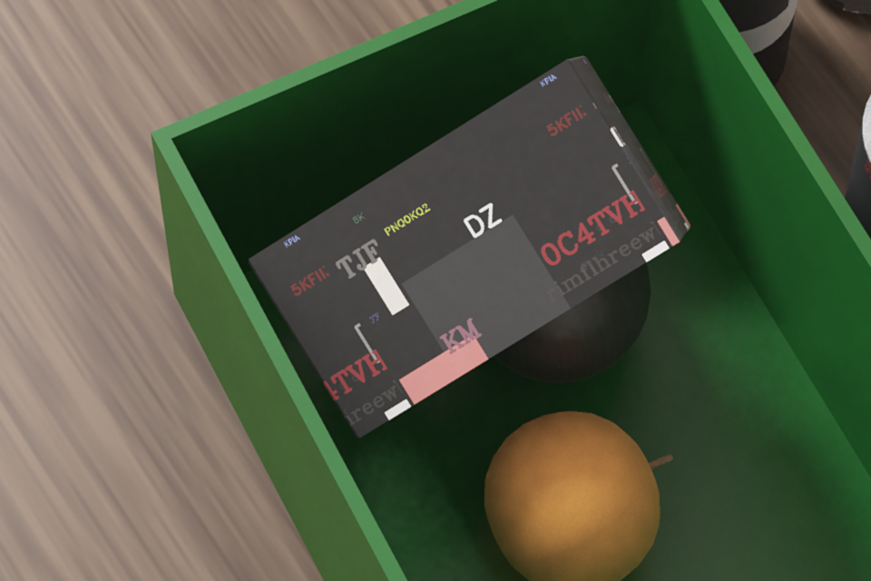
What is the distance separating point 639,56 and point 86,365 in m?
0.237

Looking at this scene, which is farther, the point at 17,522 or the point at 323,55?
the point at 323,55

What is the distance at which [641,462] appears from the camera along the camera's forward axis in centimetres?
116.4

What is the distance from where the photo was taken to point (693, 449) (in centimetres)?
122.3

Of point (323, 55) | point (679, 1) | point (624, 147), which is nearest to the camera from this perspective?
point (624, 147)

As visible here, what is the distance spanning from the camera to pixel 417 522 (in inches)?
47.60

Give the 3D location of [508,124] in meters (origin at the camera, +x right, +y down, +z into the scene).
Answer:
(0.024, -0.055, 1.114)

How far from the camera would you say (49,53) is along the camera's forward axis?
1304 mm

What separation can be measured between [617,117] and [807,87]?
0.556 feet

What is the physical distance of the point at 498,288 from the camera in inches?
44.07

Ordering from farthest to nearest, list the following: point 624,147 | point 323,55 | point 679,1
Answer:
point 323,55
point 679,1
point 624,147

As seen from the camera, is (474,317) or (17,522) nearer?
(474,317)

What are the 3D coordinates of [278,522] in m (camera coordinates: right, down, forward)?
(-0.057, 0.084, 1.212)

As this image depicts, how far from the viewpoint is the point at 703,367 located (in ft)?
4.063

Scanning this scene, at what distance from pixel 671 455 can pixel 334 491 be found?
17.0 cm

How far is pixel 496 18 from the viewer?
3.887 ft

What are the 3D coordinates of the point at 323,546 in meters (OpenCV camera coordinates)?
(-0.039, 0.089, 1.170)

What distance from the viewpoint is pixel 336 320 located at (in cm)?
112.7

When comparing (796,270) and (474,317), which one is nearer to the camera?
(474,317)

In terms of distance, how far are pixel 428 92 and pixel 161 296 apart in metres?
0.133

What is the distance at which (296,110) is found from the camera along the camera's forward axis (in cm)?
117.2

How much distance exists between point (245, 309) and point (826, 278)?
0.681ft

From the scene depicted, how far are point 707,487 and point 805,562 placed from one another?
4.5cm
